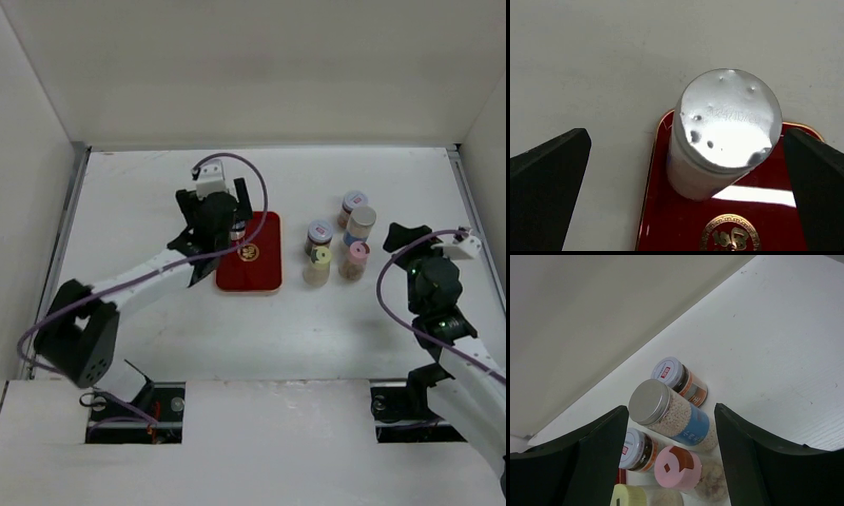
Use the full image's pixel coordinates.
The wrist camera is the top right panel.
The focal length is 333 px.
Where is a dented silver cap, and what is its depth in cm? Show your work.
Location: (729, 119)
Opposite edges: (685, 88), (746, 173)
Apparent size = √((746 − 685)² + (173 − 88)²) = 105 px
Physical size ≈ 5.5 cm
Distance = focal length × physical size ÷ apparent size = 333 × 5.5 ÷ 105 = 17.4 cm
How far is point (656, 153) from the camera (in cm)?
30.3
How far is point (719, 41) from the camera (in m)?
0.373
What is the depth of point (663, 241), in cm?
28.4
